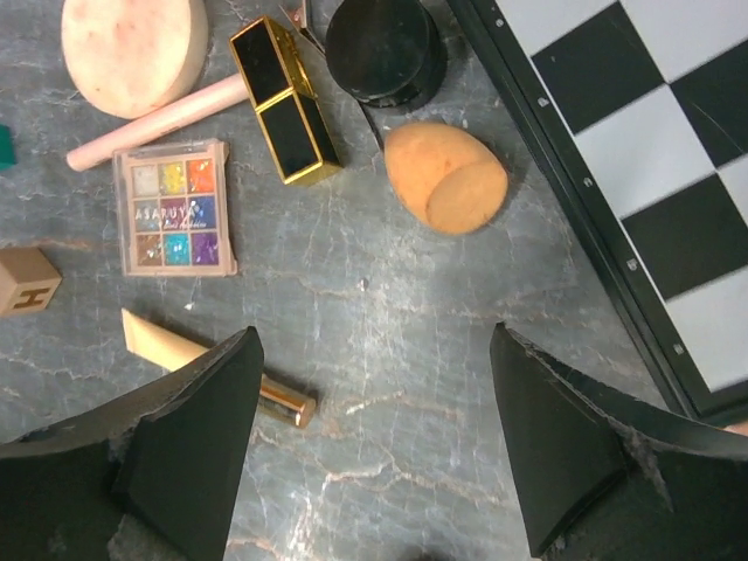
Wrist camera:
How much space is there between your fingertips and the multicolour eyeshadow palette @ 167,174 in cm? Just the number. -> 18.3
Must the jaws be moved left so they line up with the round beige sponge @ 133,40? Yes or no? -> Yes.
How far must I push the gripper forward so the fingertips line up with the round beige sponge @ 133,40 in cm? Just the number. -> 18.3
